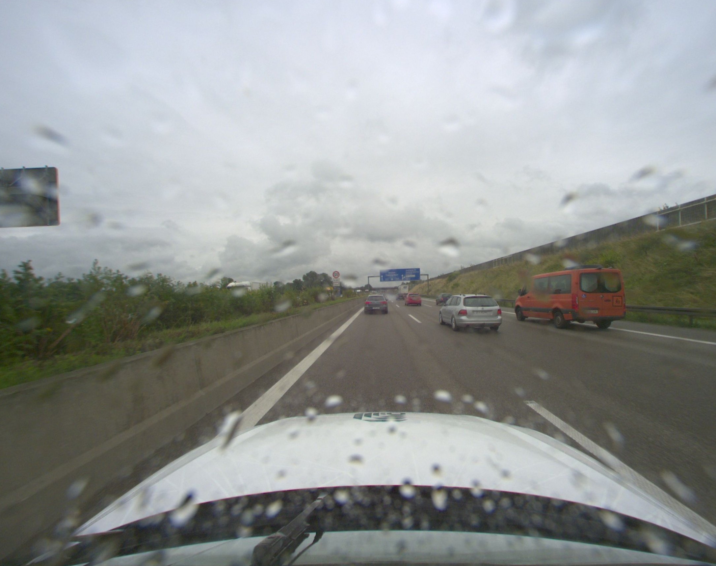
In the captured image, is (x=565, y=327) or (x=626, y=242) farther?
(x=626, y=242)

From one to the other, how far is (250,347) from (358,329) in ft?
26.1

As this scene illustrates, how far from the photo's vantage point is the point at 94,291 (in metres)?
5.11

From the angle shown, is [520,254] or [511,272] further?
[520,254]

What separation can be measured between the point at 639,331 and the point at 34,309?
52.3 feet

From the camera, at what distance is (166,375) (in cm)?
360

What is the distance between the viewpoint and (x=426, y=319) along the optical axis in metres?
17.5

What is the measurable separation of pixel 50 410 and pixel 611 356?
9.20 metres

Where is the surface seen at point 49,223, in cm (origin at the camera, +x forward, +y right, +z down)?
(1728, -1564, -298)

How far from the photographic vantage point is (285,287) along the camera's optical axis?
1686 cm

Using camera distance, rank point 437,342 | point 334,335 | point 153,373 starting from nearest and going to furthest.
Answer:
1. point 153,373
2. point 437,342
3. point 334,335

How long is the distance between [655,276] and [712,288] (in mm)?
4958

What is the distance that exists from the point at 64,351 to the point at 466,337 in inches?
376

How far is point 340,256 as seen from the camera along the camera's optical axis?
34005 mm

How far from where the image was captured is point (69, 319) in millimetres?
4478

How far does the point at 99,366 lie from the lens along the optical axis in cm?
294

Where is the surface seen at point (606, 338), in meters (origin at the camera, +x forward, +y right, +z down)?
(9.39, 7.68, 1.71)

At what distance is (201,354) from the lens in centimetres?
436

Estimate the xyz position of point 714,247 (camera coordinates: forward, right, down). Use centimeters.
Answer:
(1811, 2151, -214)

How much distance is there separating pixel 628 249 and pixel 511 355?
29.3 meters

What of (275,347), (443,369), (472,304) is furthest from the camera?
(472,304)

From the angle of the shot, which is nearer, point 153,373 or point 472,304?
point 153,373

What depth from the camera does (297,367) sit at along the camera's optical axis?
6618 mm
